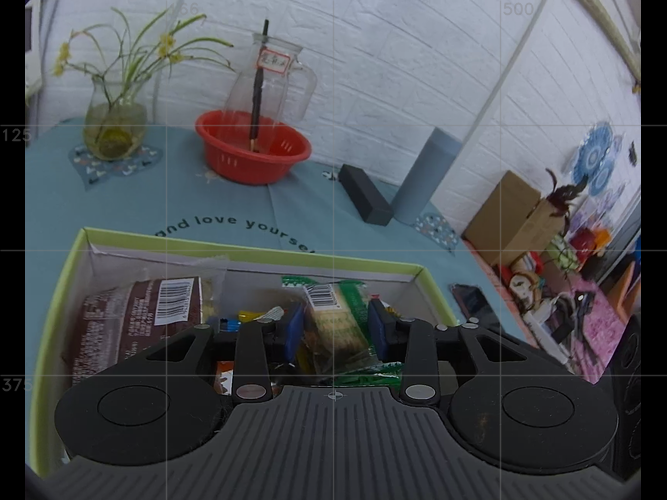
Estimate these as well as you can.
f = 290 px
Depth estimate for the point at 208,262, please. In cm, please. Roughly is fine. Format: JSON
{"answer_cm": 18}
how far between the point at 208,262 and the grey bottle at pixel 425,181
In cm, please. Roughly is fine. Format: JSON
{"answer_cm": 40}
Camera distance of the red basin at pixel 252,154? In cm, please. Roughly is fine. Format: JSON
{"answer_cm": 34}
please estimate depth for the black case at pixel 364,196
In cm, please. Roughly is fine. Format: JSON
{"answer_cm": 48}
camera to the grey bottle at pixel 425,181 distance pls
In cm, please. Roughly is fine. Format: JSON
{"answer_cm": 48}
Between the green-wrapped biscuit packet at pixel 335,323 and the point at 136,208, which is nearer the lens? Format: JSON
{"answer": "green-wrapped biscuit packet at pixel 335,323"}
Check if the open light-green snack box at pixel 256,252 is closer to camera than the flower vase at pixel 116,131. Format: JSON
{"answer": true}
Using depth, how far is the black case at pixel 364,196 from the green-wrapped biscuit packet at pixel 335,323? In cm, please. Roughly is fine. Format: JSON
{"answer_cm": 35}
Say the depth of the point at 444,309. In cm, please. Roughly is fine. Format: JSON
{"answer_cm": 23}
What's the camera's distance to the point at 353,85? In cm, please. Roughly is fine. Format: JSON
{"answer_cm": 48}
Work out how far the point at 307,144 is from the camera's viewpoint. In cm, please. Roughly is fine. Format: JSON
{"answer_cm": 45}
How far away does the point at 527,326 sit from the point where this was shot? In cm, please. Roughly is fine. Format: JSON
{"answer_cm": 61}
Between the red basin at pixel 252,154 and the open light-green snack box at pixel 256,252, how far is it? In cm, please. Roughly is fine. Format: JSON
{"answer_cm": 20}
